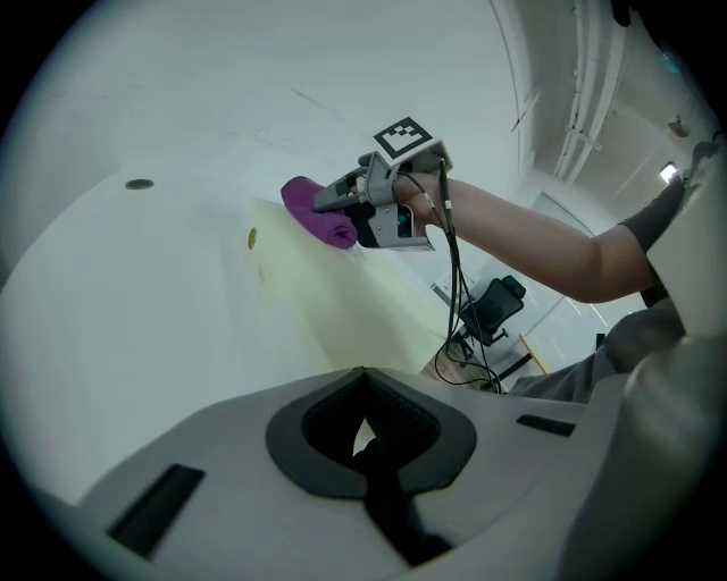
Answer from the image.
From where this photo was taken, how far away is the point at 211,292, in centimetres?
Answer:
15.7 centimetres
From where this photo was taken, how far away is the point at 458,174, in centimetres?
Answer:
89.5 centimetres
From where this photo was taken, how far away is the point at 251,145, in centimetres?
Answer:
33.3 centimetres
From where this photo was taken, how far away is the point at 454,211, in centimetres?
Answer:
17.6 centimetres
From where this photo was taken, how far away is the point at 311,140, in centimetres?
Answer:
41.2 centimetres
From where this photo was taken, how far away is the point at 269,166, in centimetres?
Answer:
40.3 centimetres
